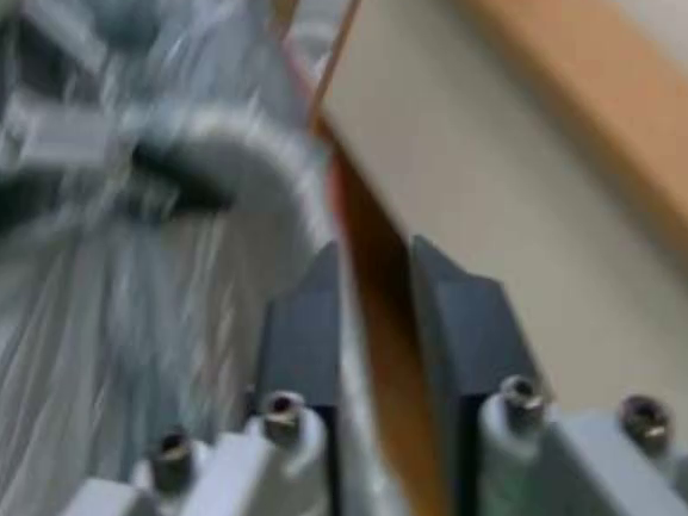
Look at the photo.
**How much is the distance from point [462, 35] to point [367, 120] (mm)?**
118 mm

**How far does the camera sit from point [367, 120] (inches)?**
21.1 in

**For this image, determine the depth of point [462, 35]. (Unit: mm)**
447 mm

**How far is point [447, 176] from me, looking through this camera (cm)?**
47.9 cm

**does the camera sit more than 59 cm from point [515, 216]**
No

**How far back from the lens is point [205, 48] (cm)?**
63.5 cm

